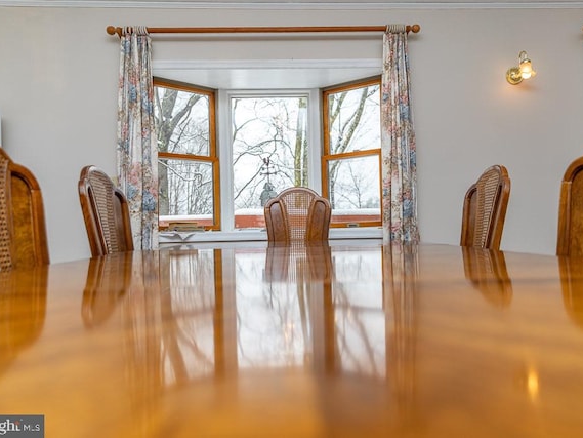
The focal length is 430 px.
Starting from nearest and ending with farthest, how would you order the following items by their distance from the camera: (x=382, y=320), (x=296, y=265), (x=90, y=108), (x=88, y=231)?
(x=382, y=320) → (x=296, y=265) → (x=88, y=231) → (x=90, y=108)

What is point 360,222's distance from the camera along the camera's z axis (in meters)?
3.83

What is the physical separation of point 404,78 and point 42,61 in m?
2.88

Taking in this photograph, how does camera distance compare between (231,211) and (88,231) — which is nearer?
(88,231)

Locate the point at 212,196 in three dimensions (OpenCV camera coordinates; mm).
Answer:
(-706, -202, 3913)

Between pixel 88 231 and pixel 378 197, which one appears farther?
pixel 378 197

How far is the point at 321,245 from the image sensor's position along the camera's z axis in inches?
62.3

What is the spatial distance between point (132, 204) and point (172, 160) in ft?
2.19

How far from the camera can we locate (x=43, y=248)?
1080mm

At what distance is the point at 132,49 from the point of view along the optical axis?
11.2 ft

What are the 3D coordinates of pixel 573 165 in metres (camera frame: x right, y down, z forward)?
(0.76, -0.14, 1.16)

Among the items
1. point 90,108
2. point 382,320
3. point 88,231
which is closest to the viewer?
point 382,320

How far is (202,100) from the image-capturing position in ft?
12.9

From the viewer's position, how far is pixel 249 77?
371 centimetres

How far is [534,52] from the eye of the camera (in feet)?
11.9

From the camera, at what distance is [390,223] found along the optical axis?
134 inches

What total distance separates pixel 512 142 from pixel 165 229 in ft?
9.85

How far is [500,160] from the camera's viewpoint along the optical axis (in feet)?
11.8

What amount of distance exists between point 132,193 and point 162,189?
495 mm

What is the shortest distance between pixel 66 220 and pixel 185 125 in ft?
4.08

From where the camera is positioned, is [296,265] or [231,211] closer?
[296,265]

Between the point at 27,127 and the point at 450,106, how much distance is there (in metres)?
3.40

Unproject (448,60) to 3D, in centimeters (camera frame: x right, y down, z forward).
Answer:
(131, -132, 360)
